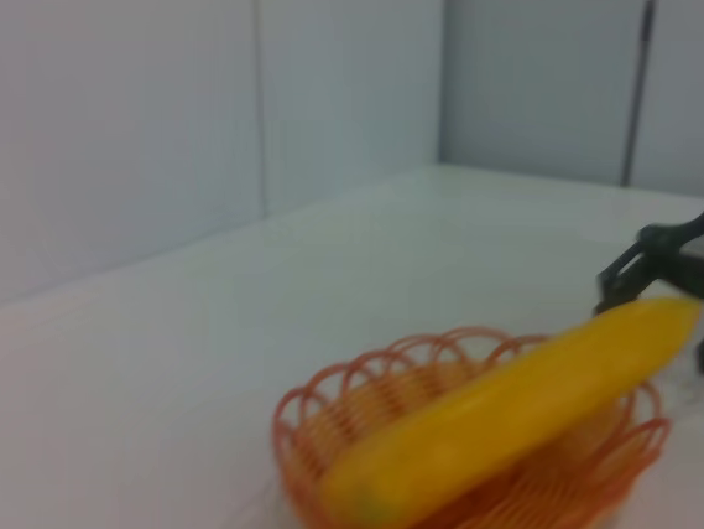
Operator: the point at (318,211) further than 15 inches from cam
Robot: Yep.
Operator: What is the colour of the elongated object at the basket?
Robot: The elongated object is yellow.
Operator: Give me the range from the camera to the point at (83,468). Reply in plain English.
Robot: The point at (83,468) is at a depth of 13.4 inches.
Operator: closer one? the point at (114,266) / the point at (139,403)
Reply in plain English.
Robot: Of the point at (139,403) and the point at (114,266), the one nearer the lens is the point at (139,403).
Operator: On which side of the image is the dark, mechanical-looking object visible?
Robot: The right side
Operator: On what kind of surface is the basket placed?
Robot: A plain white surface
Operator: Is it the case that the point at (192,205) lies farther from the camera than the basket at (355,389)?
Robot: Yep.
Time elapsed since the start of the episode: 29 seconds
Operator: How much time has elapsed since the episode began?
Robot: 29 seconds
